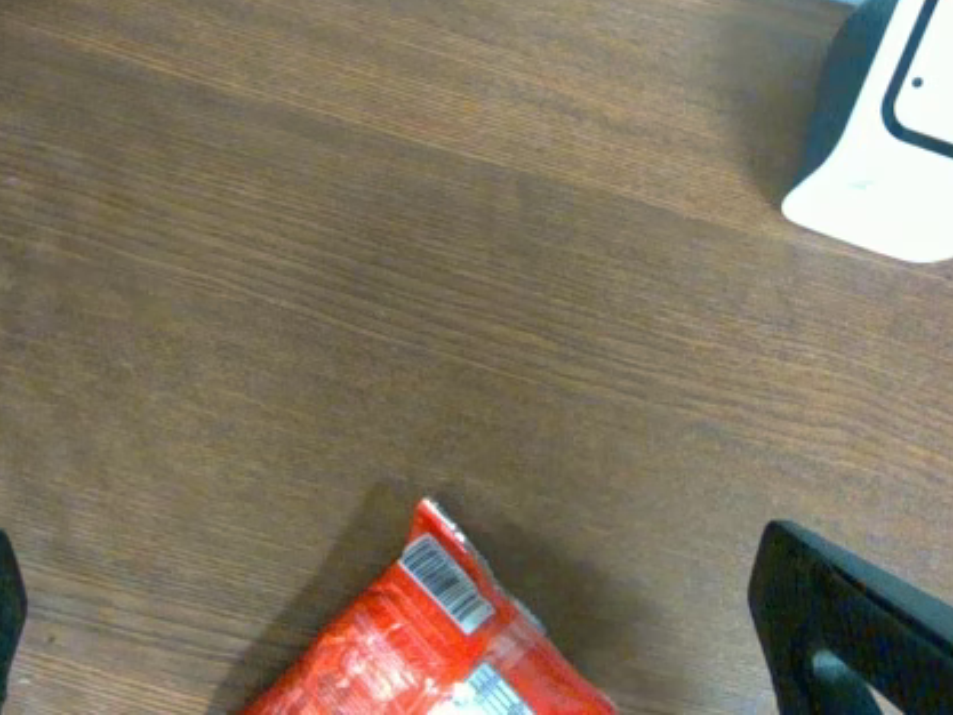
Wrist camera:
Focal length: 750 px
> Is the gripper going to be short of the red bag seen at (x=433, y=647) even after moving 20 cm in the direction it points?
Nope.
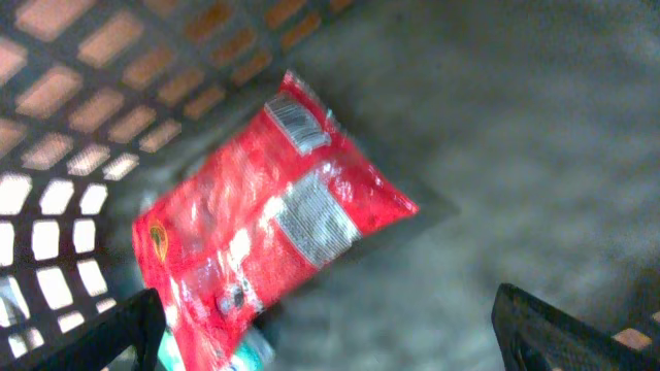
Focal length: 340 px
> Is the gripper going to be short of the red bag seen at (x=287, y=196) even after moving 20 cm in the direction it points?
Nope.
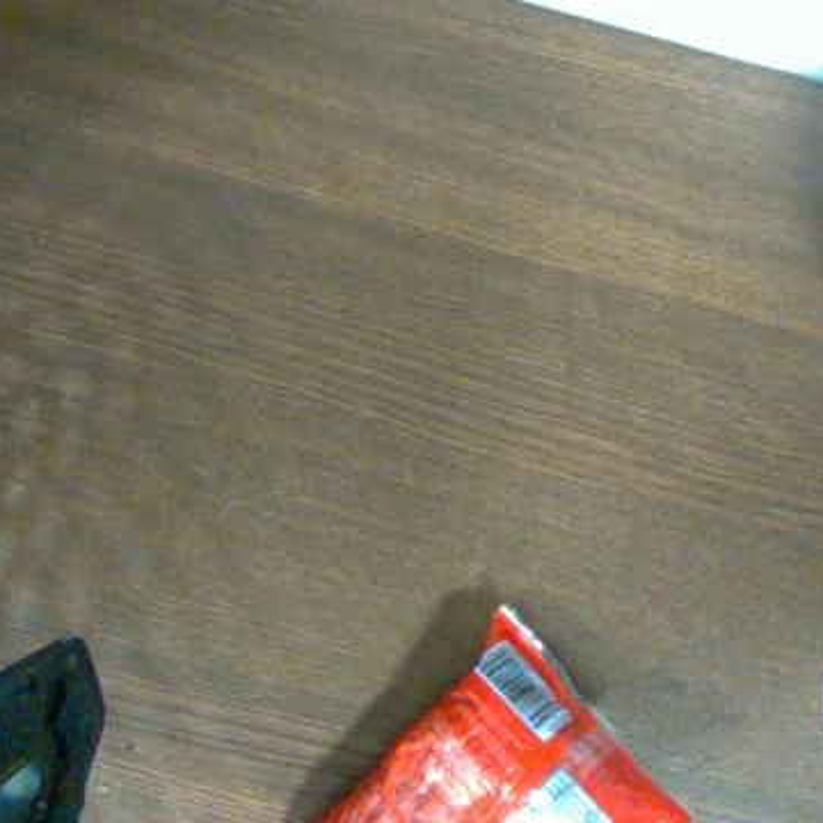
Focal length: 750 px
> Is the gripper going to be short of the red bag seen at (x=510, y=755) even after moving 9.2 cm in the direction it points?
Yep.
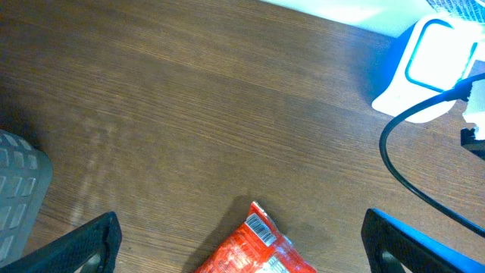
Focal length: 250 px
> Is the gripper going to be short of the red bag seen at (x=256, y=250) even after moving 6.7 cm in the direction it points?
Yep.
